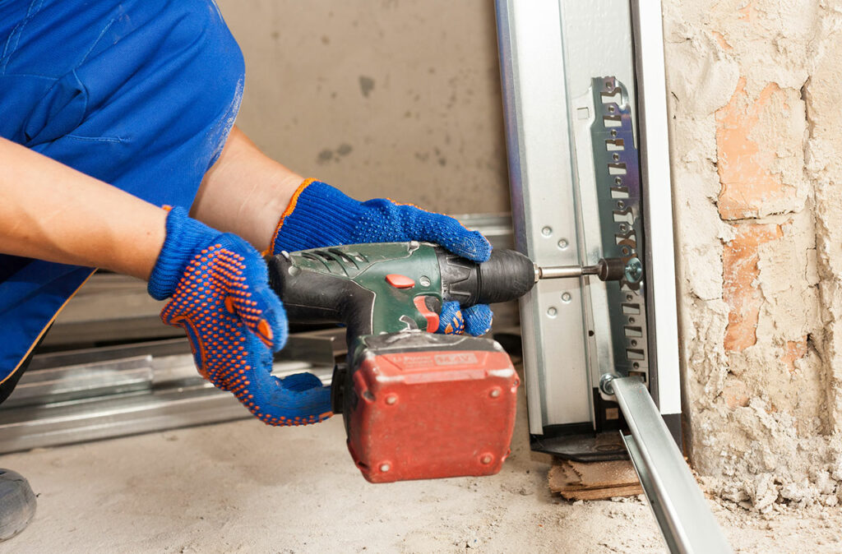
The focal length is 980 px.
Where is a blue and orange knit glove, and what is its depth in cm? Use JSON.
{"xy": [381, 225], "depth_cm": 86.1}
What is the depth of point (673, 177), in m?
0.887
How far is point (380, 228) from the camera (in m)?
0.861
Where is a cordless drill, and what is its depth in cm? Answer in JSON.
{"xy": [404, 355], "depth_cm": 67.1}
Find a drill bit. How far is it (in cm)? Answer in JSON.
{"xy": [580, 270], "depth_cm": 90.8}
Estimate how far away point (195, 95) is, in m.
0.849
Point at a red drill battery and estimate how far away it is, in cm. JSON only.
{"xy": [428, 406], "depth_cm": 66.1}
